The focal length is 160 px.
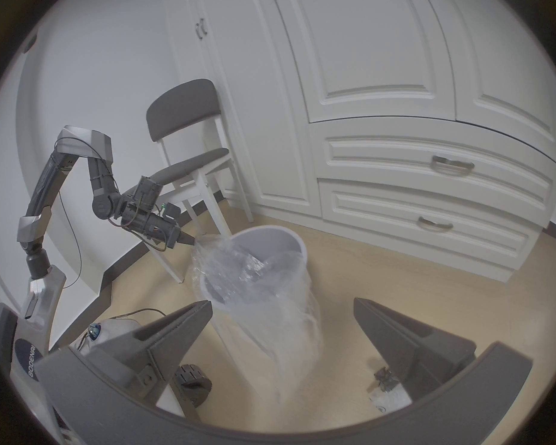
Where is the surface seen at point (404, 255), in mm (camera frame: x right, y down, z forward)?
(461, 117, 461)

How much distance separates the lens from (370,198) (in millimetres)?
446

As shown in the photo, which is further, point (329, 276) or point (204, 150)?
point (204, 150)

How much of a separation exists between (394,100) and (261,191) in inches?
26.05

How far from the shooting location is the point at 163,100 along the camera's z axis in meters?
0.504

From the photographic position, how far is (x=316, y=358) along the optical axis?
29.9 centimetres

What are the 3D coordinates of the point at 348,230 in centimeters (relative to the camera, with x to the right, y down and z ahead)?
(27.9, 3.2, 58.7)

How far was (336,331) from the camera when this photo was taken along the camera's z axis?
34.3cm

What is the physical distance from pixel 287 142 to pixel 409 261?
61.0 centimetres

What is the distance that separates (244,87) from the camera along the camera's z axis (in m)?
0.477

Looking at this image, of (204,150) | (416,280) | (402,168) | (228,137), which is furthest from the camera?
(204,150)

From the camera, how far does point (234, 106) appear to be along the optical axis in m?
0.563

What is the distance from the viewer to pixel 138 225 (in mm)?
280

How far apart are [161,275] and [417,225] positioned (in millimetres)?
1135

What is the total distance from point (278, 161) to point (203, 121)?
0.568 m

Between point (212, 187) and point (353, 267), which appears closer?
point (353, 267)

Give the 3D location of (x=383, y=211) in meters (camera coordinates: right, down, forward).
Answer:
(0.335, -0.035, 0.436)

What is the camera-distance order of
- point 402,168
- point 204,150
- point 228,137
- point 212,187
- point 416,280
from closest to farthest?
point 402,168, point 416,280, point 228,137, point 204,150, point 212,187

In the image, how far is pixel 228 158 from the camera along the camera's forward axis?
655 mm

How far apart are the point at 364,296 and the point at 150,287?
3.159ft

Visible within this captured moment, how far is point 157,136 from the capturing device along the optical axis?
1.910 ft

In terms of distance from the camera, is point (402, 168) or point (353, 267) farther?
point (353, 267)

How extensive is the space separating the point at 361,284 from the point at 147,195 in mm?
626
